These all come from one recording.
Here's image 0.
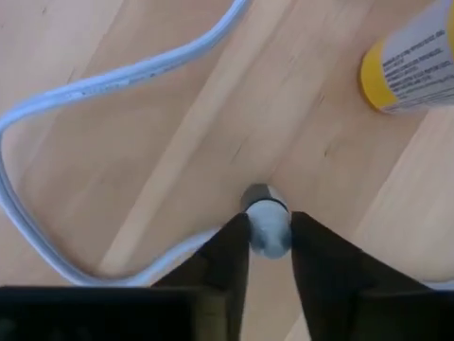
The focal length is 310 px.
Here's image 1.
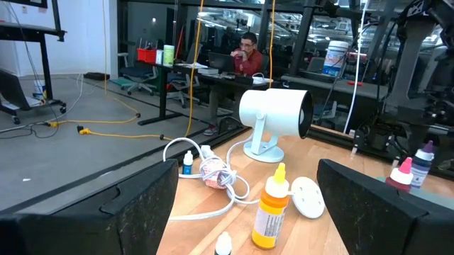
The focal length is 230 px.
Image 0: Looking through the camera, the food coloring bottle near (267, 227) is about 0.10 meters away.
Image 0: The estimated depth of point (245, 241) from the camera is 0.08 meters.
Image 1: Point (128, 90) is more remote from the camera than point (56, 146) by 2.01 meters.
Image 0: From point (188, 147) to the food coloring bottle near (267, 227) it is 0.06 meters.
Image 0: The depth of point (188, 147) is 0.14 meters.
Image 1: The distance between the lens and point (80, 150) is 2.18 meters.
